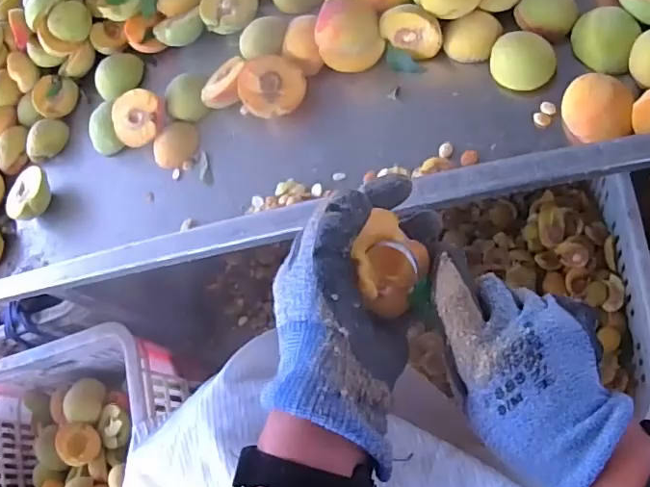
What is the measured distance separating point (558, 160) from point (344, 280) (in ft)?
0.691

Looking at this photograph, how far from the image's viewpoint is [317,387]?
272 millimetres

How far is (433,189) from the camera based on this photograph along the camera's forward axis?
43.0cm

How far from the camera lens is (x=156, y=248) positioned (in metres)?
0.511

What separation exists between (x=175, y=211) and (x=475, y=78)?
0.316 meters

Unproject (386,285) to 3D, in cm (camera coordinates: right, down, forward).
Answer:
(3.4, 2.4, 33.1)

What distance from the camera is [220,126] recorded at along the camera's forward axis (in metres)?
0.589

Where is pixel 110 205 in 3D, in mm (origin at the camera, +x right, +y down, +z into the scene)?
(-234, -43, 619)

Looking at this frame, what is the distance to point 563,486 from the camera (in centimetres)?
25.8

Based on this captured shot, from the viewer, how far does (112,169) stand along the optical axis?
63.2 cm

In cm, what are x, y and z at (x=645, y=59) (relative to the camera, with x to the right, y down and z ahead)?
(25.9, -15.2, 41.3)

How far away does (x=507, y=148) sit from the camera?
18.83 inches

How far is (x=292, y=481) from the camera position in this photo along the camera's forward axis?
26.5 cm

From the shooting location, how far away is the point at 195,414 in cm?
45.6
